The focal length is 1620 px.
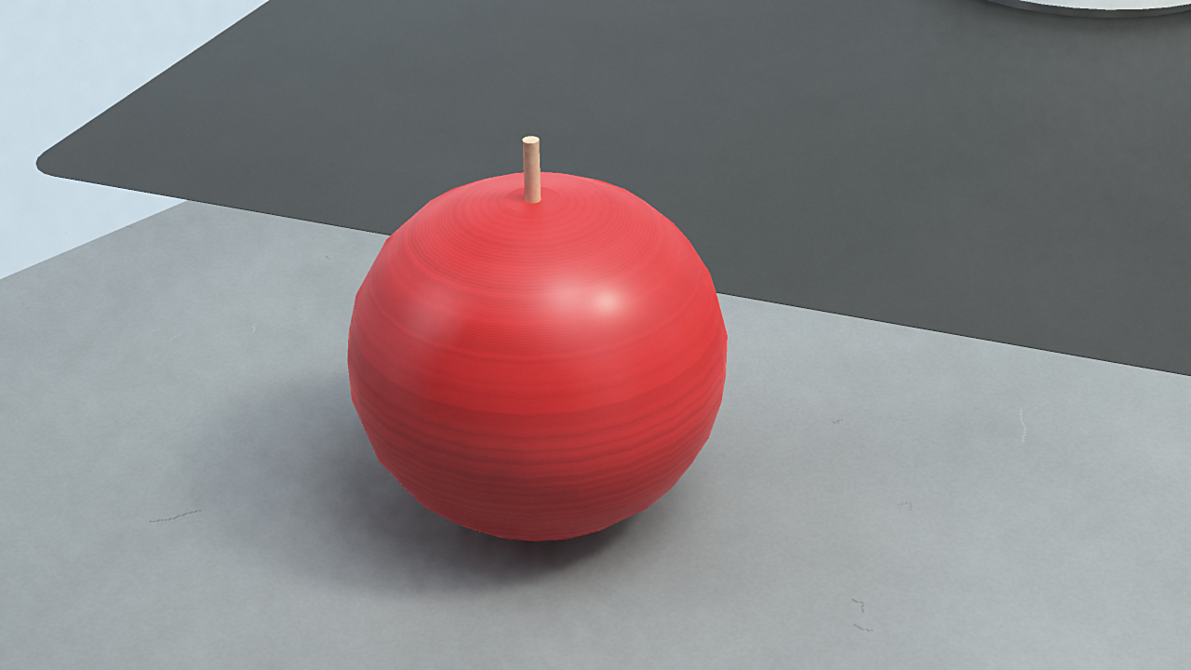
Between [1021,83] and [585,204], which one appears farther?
[1021,83]

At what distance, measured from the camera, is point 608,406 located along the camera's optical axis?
0.238 meters

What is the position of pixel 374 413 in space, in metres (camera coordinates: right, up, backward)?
(-0.034, -0.012, -0.250)

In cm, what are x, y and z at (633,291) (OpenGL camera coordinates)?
(0.6, 0.6, -24.1)

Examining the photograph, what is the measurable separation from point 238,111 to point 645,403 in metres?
0.212

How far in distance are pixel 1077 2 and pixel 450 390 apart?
29.1 cm

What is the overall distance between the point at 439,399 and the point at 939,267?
0.476ft

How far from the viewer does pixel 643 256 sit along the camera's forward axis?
0.806 feet

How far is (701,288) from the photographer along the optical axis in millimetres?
253

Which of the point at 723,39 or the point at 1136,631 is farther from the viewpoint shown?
the point at 723,39

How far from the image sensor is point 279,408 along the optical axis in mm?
304

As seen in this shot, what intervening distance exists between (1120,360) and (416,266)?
0.147 m

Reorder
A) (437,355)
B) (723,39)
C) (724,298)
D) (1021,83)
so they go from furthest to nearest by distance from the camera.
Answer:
(723,39) → (1021,83) → (724,298) → (437,355)

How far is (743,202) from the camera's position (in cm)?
37.1

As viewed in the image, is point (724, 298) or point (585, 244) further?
point (724, 298)

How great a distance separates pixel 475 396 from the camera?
237 millimetres

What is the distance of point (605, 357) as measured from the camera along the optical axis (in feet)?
0.778

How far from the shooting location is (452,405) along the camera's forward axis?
238 mm

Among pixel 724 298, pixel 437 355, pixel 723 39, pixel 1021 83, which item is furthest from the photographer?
pixel 723 39

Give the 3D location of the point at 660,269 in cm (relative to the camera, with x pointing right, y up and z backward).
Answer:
(1.0, 1.0, -24.6)

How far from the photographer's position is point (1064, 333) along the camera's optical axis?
12.69 inches

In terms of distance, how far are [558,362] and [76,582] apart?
0.090 meters

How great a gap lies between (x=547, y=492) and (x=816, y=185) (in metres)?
0.158
